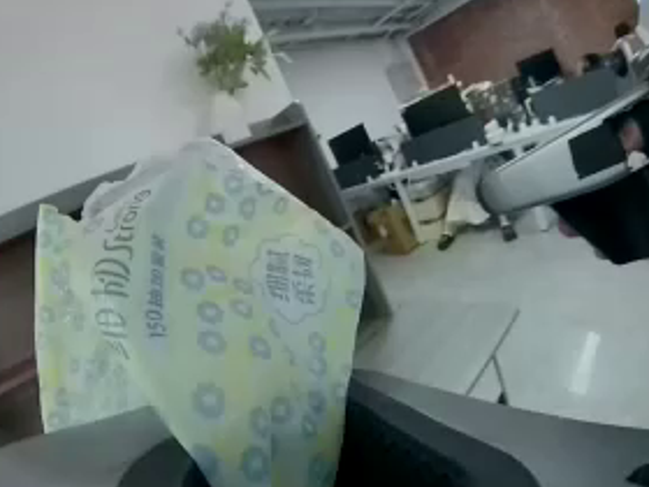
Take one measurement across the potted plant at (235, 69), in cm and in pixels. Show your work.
Real span ~ 16.1 cm
Edges: (204, 80), (268, 59)
Apparent span = sqrt((268 - 204)**2 + (80 - 59)**2) = 67 px
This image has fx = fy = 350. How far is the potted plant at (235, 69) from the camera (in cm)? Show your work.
Depth = focal length * real span / apparent span = 350 * 16.1 / 67 = 84.1 cm
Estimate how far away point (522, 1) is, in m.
3.655
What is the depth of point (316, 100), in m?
3.842
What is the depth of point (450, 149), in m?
2.646
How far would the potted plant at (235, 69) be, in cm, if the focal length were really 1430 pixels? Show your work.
Depth = focal length * real span / apparent span = 1430 * 16.1 / 67 = 343.6 cm
